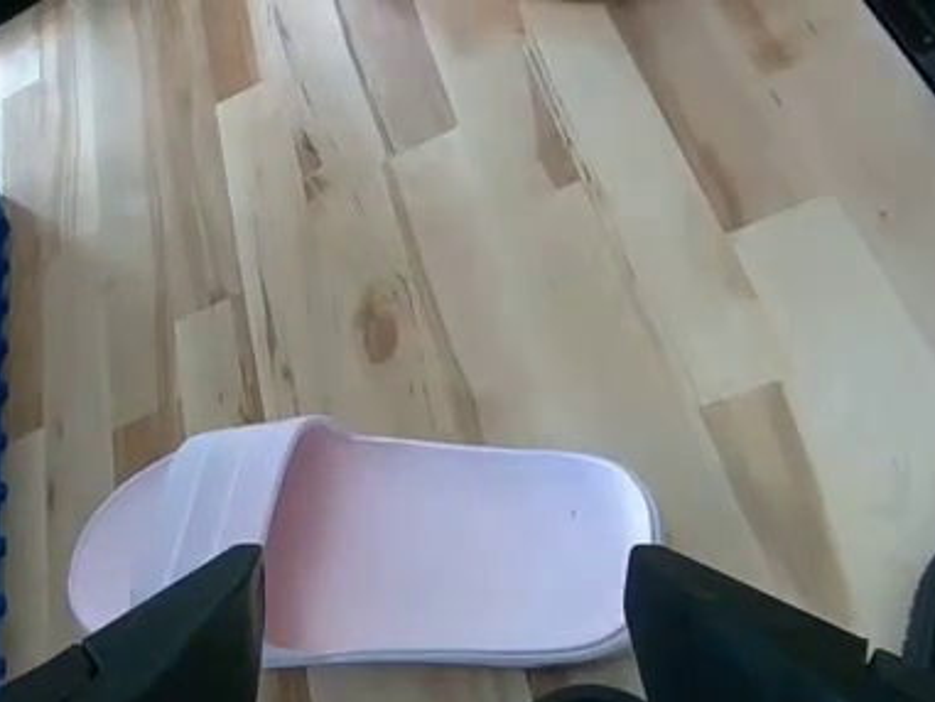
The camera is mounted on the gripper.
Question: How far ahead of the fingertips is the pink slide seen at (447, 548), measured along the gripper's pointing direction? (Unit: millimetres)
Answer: The pink slide seen at (447, 548) is 166 mm ahead.

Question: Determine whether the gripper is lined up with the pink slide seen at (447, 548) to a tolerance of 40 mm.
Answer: no

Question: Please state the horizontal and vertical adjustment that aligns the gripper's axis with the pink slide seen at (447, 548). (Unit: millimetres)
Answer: To center the pink slide seen at (447, 548) on the tool axis, the gripper moves 10 mm to the right and 79 mm down.

